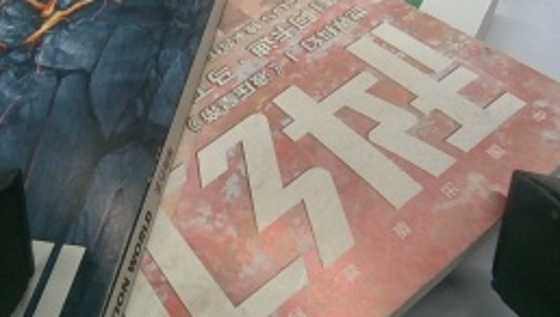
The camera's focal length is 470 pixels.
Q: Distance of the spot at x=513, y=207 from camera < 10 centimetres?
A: Yes.
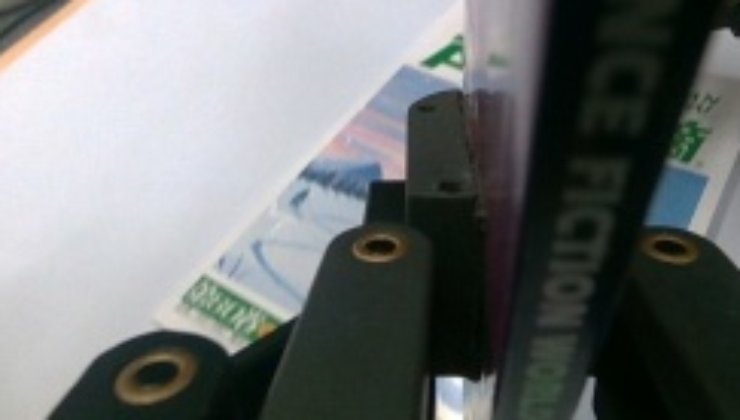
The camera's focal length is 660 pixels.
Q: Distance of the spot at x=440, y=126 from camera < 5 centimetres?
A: No.
